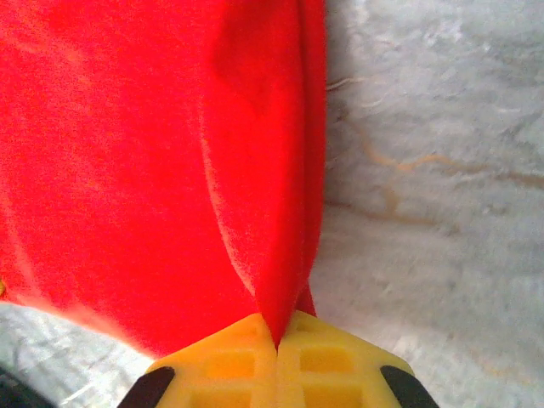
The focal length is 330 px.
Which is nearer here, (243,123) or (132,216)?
(243,123)

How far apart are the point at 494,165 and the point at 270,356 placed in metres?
0.064

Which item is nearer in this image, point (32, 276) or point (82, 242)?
point (82, 242)

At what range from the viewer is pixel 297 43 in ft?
0.278

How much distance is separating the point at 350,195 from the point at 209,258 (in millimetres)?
62

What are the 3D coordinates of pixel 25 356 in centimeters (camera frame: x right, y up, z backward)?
(-24.7, -15.2, -32.8)

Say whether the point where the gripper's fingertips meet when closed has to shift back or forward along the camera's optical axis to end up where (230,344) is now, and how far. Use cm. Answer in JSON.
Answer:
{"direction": "back", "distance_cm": 2.1}

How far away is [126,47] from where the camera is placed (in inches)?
4.55

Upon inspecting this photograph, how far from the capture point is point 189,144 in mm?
117

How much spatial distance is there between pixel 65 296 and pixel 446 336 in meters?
0.191

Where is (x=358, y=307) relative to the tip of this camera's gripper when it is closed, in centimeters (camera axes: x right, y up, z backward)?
(2.5, 0.4, -0.9)

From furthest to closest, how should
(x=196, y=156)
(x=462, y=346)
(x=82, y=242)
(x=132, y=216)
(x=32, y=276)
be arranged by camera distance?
(x=32, y=276)
(x=82, y=242)
(x=132, y=216)
(x=196, y=156)
(x=462, y=346)

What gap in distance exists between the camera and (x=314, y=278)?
110 mm

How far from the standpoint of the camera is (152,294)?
5.80 inches

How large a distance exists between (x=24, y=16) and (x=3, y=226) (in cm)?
12.7

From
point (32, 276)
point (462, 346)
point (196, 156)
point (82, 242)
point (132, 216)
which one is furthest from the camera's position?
point (32, 276)

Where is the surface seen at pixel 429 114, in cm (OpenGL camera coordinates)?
(3.7, 2.1, -7.8)

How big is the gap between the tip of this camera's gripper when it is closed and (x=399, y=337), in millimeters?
37

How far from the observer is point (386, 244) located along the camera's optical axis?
92 millimetres

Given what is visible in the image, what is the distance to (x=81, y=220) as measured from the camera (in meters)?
0.164

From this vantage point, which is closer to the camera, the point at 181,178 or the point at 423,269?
the point at 423,269

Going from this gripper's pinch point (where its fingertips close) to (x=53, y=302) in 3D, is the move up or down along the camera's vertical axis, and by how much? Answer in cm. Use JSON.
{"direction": "down", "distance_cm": 2.2}

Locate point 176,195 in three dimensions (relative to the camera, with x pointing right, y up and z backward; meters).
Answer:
(-0.037, 0.004, -0.127)

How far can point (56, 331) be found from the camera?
0.856 feet

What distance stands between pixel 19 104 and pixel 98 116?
2.32 inches

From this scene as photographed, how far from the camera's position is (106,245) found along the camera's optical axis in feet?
0.518
